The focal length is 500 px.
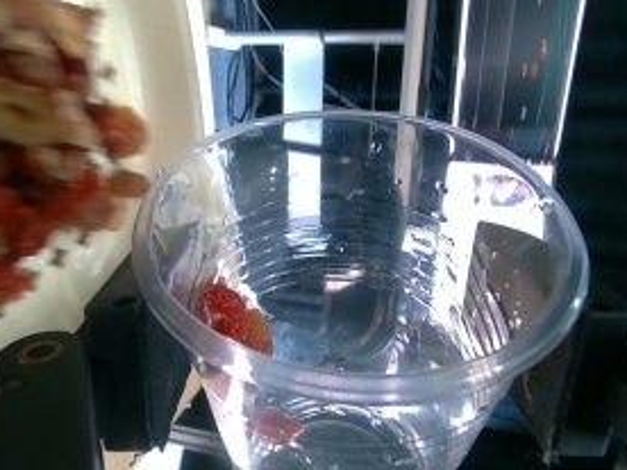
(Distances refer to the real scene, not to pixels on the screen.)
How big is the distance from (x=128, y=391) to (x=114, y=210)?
0.348 feet

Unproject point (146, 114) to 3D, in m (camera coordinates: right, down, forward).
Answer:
(-0.060, -0.044, 0.175)

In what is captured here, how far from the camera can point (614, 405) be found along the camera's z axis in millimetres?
74

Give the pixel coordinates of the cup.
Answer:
[362,305]

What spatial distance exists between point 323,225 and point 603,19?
6.407 ft

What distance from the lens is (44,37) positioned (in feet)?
0.351

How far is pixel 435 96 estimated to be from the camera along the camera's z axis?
68.27 inches

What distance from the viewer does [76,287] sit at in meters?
0.157

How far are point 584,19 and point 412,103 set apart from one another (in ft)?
2.416

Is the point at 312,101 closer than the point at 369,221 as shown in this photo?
No

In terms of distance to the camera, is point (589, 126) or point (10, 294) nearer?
point (10, 294)

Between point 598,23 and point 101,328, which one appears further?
point 598,23

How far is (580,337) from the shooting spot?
0.072 m

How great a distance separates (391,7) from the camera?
189.7cm

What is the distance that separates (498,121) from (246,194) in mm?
1765

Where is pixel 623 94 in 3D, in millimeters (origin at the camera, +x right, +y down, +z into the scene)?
(1055, -481, 1737)

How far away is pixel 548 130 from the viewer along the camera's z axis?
1.690 m

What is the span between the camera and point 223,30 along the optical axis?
1722 millimetres
